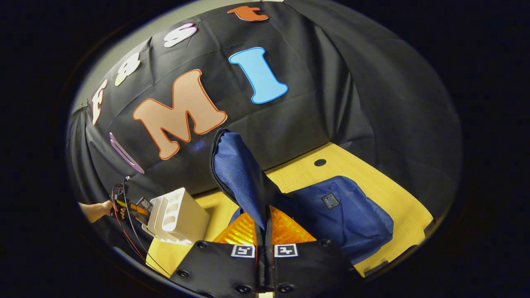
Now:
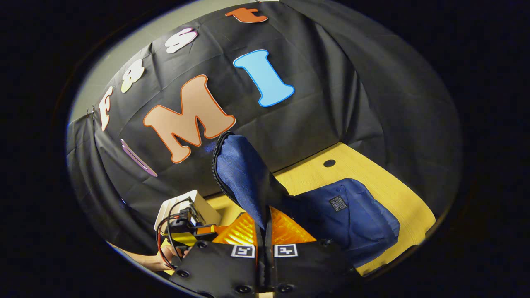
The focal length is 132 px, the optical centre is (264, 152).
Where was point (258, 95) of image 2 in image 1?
[252, 92]
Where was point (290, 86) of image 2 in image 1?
[284, 85]
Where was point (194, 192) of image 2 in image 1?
[182, 190]
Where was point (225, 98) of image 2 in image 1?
[218, 93]
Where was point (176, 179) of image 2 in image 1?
[163, 177]
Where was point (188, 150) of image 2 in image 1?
[176, 146]
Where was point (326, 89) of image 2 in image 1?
[320, 89]
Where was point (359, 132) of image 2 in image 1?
[350, 133]
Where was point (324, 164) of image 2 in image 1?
[315, 163]
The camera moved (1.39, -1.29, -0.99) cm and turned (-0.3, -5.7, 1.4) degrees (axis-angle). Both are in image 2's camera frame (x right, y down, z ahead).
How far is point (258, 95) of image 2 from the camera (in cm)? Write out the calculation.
Same point in image 1: (252, 92)
Lens distortion: too large to triangulate
Estimated depth ≈ 46.7 cm
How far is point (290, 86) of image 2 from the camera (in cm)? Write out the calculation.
Same point in image 1: (284, 85)
Lens distortion: too large to triangulate
Estimated depth ≈ 45.9 cm
